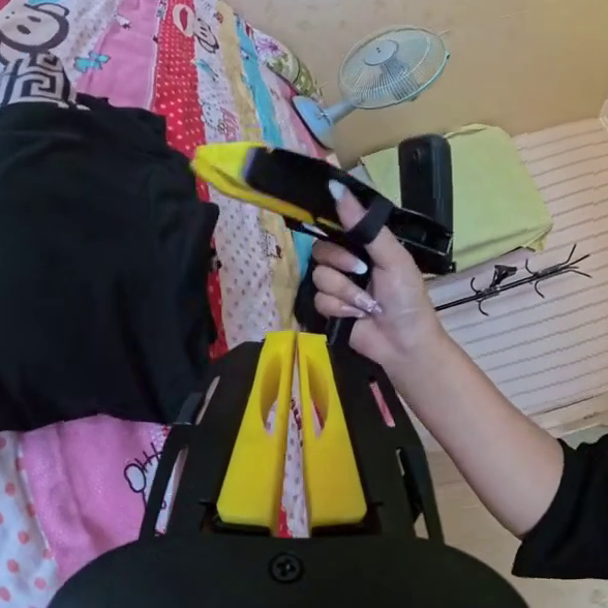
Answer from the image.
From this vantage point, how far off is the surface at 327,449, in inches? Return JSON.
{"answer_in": 2.9}
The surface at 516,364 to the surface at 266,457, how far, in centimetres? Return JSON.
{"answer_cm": 268.3}
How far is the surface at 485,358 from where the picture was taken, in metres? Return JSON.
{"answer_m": 2.116}
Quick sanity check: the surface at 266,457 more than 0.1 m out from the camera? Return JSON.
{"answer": false}
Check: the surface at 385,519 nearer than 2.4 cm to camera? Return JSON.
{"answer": false}
